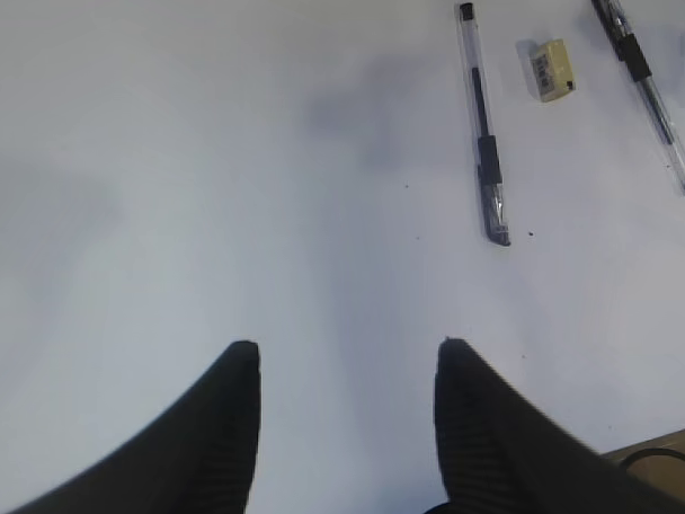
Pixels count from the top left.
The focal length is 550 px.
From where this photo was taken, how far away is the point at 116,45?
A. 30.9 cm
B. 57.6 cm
A.
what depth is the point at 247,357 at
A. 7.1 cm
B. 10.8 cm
B.
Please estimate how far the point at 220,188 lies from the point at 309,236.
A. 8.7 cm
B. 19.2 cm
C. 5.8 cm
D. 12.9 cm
C.
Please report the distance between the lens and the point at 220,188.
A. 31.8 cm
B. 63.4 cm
A.
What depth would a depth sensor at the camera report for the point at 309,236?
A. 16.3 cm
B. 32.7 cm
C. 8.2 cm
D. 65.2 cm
B.
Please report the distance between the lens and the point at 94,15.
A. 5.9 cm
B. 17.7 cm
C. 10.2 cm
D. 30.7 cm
D.
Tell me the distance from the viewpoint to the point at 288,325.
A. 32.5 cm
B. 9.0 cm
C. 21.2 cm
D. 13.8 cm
A.
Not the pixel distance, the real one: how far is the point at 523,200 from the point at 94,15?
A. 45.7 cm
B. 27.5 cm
B.
